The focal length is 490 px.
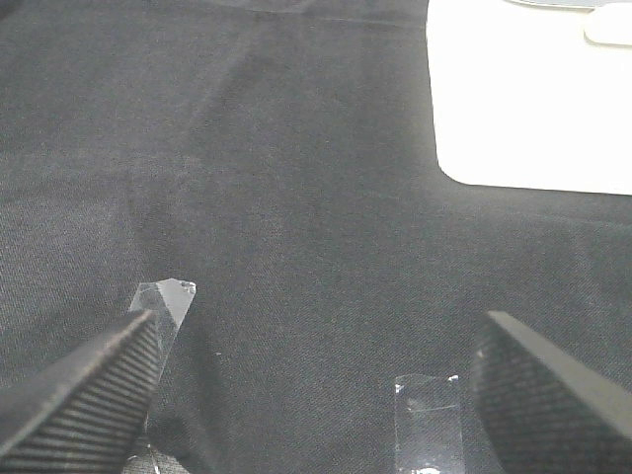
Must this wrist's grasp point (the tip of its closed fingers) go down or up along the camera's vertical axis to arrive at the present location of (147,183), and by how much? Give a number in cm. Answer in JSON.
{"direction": "up", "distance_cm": 6.8}

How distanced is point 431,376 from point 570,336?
11.8 centimetres

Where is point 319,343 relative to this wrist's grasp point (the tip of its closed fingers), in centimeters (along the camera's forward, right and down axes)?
(26.7, 0.2, 6.5)

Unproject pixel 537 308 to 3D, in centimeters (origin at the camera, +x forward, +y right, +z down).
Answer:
(40.7, 18.1, 7.2)

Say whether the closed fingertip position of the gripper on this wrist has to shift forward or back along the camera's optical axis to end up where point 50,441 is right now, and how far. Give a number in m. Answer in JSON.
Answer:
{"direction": "back", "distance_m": 0.050}

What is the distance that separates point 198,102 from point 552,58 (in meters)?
0.435

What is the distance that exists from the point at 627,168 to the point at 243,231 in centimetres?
38.7

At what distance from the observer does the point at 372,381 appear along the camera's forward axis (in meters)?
0.368

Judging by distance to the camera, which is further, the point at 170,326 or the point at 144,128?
the point at 144,128

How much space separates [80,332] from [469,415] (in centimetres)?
30.1

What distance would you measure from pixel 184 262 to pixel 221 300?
0.177 ft

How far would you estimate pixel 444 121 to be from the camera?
1.800 ft

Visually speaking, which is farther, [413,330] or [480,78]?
[480,78]

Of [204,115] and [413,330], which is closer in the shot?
[413,330]

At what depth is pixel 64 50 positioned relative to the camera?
0.642m

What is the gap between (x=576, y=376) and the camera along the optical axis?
8.5cm

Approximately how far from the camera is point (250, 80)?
0.602 m

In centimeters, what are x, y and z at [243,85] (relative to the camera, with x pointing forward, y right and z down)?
(59.6, -8.8, -16.2)

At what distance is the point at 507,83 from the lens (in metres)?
0.589

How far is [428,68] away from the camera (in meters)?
0.618

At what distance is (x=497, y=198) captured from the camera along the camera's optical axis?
1.579ft

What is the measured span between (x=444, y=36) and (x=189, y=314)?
1.599 ft

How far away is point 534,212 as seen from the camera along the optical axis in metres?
0.471

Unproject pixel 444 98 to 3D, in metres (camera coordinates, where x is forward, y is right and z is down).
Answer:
(0.574, 0.149, -0.141)

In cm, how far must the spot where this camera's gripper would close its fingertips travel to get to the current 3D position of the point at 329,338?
27.7
